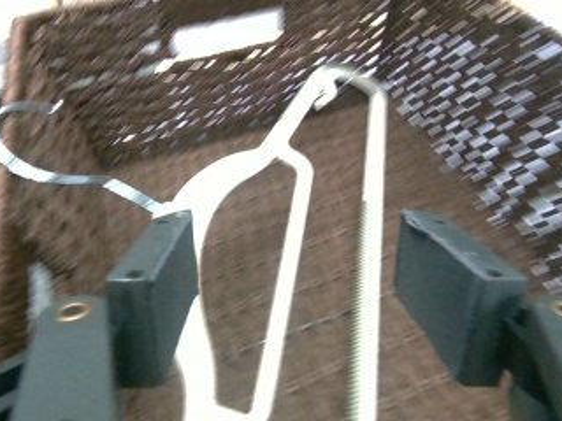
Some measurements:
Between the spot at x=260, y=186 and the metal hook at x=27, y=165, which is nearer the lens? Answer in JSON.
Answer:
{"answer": "metal hook at x=27, y=165"}
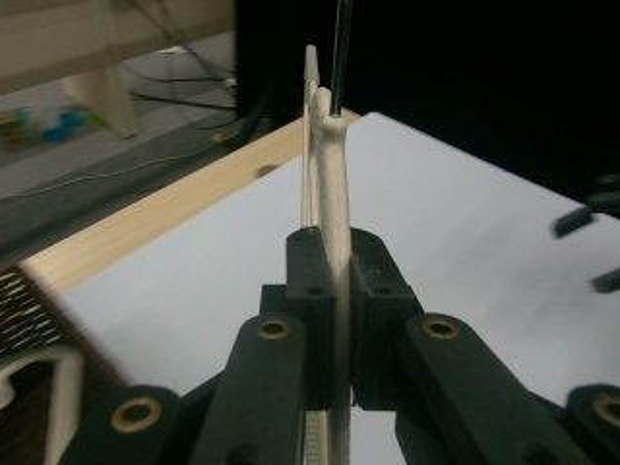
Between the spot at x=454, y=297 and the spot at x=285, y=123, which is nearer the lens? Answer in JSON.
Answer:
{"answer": "spot at x=454, y=297"}
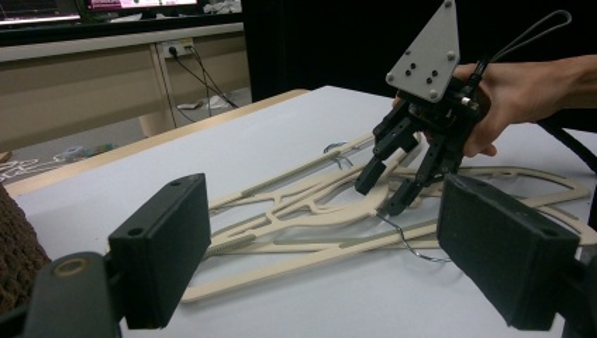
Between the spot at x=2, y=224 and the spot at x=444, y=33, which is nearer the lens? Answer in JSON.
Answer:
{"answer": "spot at x=2, y=224"}
